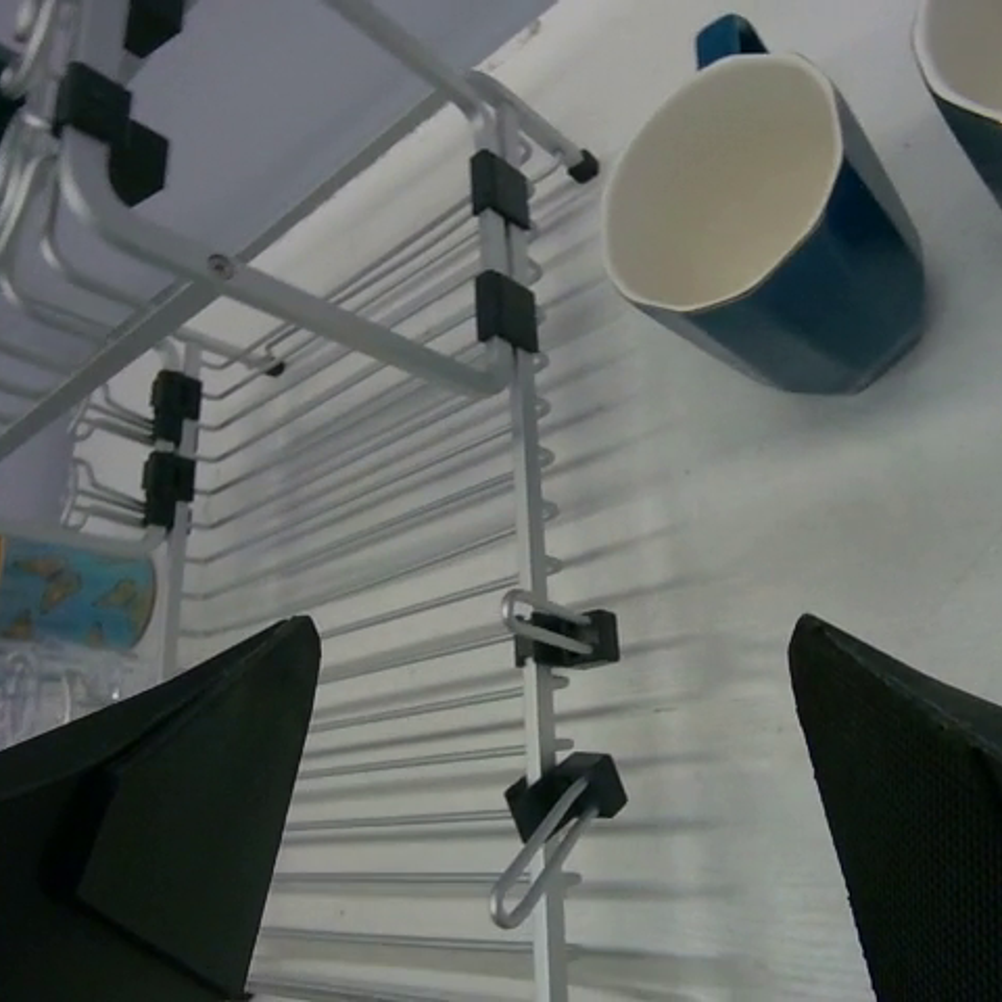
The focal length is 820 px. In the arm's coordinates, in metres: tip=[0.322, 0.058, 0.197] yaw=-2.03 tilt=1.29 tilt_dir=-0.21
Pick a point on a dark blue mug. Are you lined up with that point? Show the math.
Dark blue mug: pixel (760, 220)
Spot straight below the gripper: (904, 695)
Error right in the picture ≈ 0.014 m (measured parallel to the ground, though from here the point appears left of the landing spot)
Error up in the picture ≈ 0.124 m
Picture right, in the arm's axes = (cos(yaw), sin(yaw)) = (cos(-2.03), sin(-2.03)) = (-0.443, -0.896)
Picture up, in the arm's axes = (-sin(yaw), cos(yaw)) = (0.896, -0.443)
Move = error right × picture right + error up × picture up = 0.014 × (-0.443, -0.896) + 0.124 × (0.896, -0.443) = (0.105, -0.067) m
Target = tip + move = (0.322, 0.058) + (0.105, -0.067) = (0.427, -0.009) m
Distance to move = √(0.105² + (-0.067)²) = 0.125 m
Lined up (within 0.02 m)? 0.125 ≥ 0.02, so no
